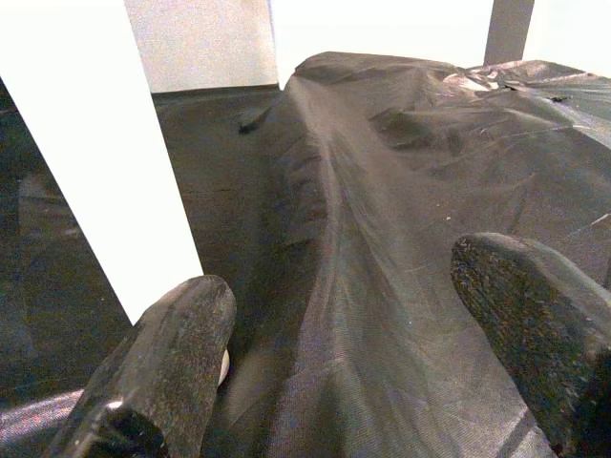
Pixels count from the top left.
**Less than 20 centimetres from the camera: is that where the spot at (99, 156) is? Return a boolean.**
True

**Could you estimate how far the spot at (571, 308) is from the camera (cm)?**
6 centimetres

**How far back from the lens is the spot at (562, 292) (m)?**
0.07 metres

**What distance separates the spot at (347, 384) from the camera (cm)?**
15 centimetres

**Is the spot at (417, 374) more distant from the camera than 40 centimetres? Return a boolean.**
False

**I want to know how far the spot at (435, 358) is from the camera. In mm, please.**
168 millimetres

